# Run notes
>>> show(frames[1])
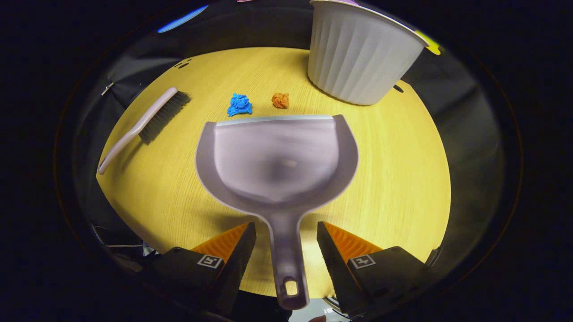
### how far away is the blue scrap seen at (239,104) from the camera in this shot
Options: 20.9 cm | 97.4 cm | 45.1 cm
20.9 cm

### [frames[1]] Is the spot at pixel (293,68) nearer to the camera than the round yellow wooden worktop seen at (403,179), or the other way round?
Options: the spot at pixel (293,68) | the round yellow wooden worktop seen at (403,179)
the round yellow wooden worktop seen at (403,179)

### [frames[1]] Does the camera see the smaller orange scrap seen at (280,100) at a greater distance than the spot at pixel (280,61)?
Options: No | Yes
No

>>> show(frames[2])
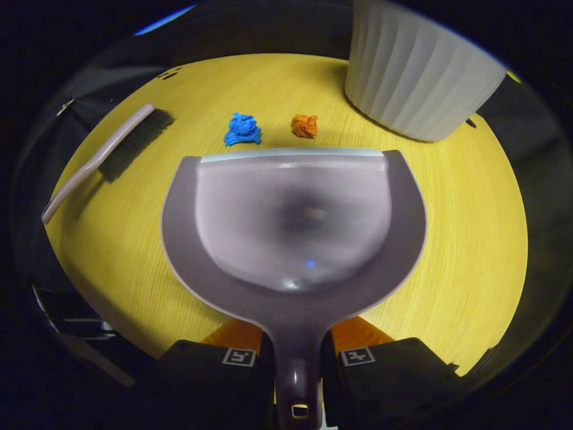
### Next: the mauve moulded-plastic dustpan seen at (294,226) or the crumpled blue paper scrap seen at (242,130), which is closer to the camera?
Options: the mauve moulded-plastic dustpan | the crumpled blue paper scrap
the mauve moulded-plastic dustpan

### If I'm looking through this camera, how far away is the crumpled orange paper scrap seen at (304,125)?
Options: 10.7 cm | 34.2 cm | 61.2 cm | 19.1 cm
19.1 cm

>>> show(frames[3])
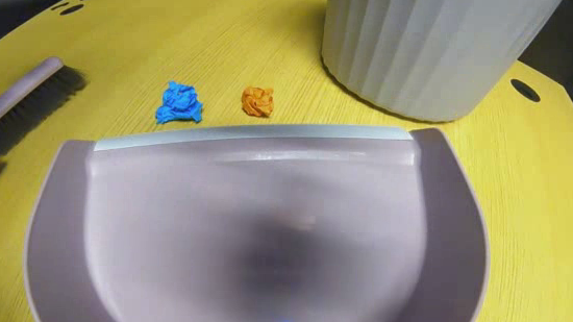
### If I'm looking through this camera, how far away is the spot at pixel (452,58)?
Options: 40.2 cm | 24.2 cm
24.2 cm

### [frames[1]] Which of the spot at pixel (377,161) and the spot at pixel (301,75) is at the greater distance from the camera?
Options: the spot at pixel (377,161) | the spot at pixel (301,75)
the spot at pixel (301,75)

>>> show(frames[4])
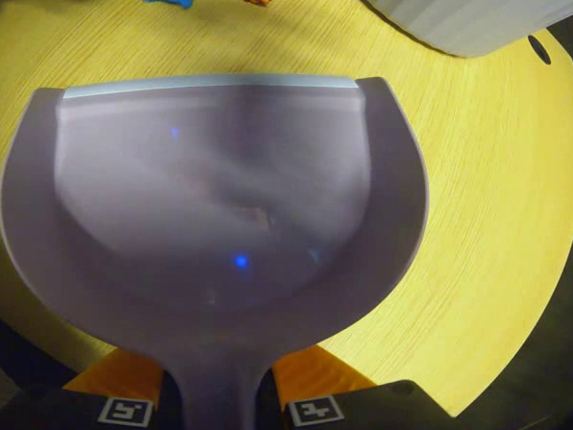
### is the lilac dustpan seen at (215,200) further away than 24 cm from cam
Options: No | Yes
No

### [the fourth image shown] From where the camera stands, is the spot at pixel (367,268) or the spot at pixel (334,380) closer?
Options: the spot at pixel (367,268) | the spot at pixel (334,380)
the spot at pixel (334,380)

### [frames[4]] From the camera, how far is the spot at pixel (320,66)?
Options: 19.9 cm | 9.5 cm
19.9 cm

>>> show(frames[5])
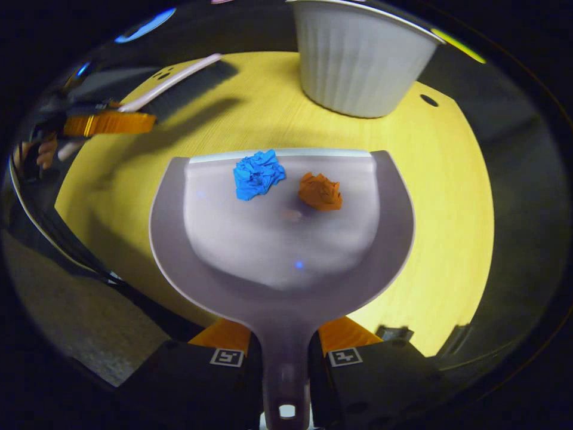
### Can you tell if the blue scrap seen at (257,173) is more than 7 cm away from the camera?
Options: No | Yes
Yes

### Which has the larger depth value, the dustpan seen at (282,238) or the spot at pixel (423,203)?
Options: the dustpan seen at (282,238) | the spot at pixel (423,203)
the spot at pixel (423,203)

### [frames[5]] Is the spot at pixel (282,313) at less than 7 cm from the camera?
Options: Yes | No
No

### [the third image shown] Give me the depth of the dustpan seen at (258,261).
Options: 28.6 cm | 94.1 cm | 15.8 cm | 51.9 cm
15.8 cm

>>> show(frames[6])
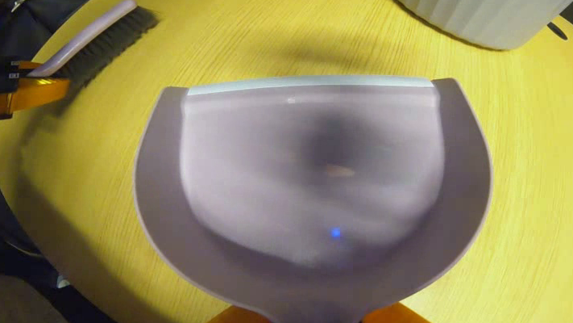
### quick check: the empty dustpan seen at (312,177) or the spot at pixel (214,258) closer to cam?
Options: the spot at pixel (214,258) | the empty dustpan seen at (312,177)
the spot at pixel (214,258)

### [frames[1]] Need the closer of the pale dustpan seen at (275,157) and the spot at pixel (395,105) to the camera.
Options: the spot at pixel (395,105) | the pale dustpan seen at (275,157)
the pale dustpan seen at (275,157)

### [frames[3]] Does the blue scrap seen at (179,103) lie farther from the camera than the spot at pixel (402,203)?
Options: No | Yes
Yes

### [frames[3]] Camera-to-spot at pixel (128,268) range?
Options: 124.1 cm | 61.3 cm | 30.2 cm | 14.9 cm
14.9 cm

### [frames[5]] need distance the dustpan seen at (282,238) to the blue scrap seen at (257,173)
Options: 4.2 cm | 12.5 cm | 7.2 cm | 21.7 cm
7.2 cm

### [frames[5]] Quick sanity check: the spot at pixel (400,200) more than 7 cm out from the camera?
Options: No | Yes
Yes

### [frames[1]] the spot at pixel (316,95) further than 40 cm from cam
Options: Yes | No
No

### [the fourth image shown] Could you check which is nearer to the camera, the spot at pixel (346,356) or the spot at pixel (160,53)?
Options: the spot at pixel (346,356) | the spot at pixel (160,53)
the spot at pixel (160,53)

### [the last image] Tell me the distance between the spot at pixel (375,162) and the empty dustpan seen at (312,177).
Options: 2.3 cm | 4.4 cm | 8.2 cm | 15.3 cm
4.4 cm

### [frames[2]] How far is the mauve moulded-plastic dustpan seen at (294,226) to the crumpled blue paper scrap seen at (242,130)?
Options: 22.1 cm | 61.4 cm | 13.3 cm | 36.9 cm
13.3 cm

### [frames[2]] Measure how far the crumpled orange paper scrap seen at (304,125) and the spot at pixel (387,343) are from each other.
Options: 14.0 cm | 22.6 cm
22.6 cm

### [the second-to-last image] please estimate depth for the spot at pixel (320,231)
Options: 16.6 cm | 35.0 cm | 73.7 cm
16.6 cm

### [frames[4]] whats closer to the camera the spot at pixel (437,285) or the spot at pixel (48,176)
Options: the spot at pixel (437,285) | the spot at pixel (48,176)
the spot at pixel (48,176)

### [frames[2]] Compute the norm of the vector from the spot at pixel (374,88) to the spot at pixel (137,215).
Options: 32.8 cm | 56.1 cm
32.8 cm

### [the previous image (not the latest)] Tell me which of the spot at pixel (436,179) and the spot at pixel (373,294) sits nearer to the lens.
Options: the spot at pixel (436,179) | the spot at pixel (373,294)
the spot at pixel (373,294)

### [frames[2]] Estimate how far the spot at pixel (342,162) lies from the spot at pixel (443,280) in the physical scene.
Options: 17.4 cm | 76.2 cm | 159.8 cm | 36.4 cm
17.4 cm

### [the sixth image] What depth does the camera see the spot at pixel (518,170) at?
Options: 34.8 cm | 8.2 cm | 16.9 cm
16.9 cm

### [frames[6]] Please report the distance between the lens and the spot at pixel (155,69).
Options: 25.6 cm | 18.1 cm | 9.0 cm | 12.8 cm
25.6 cm

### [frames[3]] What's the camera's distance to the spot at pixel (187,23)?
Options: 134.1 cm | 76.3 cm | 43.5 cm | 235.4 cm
43.5 cm

